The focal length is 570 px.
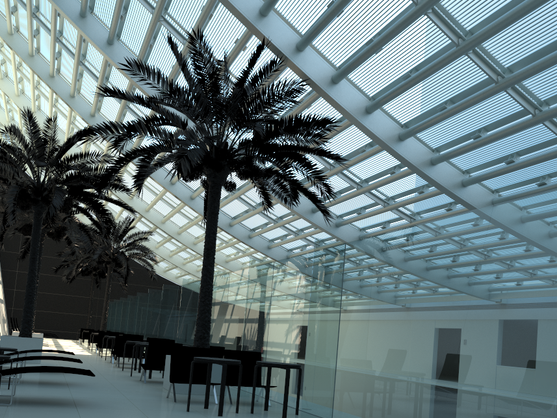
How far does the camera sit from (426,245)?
21.8 feet

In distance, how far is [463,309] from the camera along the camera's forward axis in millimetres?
5817

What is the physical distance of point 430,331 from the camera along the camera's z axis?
6239 millimetres

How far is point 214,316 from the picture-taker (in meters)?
13.3

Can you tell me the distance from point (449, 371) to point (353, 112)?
751cm

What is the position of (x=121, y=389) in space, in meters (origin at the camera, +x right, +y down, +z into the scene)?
(-2.84, 3.24, 9.92)

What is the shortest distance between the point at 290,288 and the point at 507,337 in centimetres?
527

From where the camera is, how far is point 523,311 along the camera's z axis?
16.7ft

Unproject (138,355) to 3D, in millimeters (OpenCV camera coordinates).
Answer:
(-4037, 4208, 15936)

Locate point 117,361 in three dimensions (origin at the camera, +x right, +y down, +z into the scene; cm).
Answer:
(-448, 422, 1536)

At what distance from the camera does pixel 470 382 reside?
5.49m

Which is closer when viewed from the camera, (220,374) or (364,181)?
(220,374)

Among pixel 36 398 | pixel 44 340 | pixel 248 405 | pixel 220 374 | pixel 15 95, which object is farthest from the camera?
pixel 44 340

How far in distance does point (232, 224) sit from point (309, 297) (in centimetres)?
1436

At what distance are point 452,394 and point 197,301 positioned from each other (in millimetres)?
11181

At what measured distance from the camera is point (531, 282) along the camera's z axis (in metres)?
5.07

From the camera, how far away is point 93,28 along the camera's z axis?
16.8 metres

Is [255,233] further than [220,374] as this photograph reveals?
Yes

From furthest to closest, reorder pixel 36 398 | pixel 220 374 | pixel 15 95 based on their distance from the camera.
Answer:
pixel 15 95, pixel 220 374, pixel 36 398

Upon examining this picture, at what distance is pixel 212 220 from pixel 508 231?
6.79m

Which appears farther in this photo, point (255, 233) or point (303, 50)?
point (255, 233)

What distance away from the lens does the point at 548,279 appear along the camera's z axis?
490cm

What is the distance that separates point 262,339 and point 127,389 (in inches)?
105
